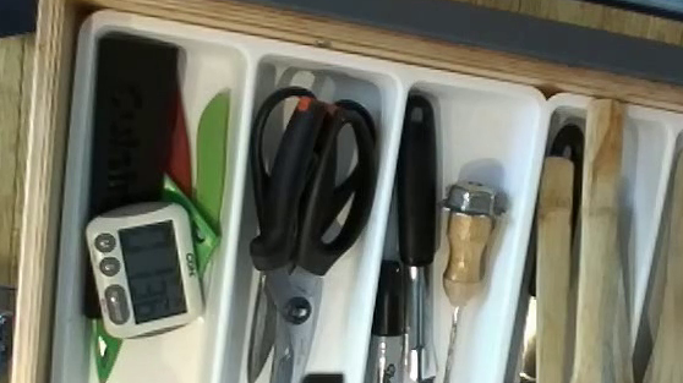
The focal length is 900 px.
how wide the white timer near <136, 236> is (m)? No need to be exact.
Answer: My estimate is 0.06 m.
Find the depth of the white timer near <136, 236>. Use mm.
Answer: It's about 552 mm away.
